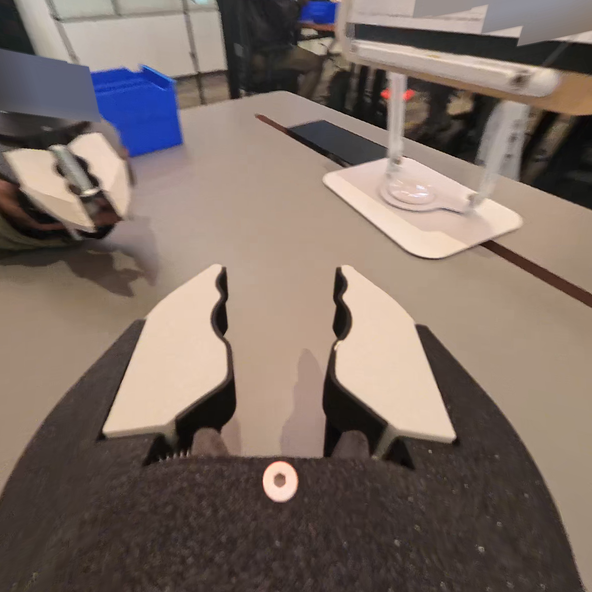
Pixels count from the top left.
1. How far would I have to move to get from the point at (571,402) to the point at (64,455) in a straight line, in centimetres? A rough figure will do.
My estimate is 29 cm.
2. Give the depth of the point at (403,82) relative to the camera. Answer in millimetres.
Close to 344 mm.
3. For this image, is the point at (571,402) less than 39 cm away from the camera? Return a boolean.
True
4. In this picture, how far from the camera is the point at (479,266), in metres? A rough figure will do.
Around 0.30 m.
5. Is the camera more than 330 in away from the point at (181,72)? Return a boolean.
False
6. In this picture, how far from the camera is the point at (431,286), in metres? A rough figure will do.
0.29 m.
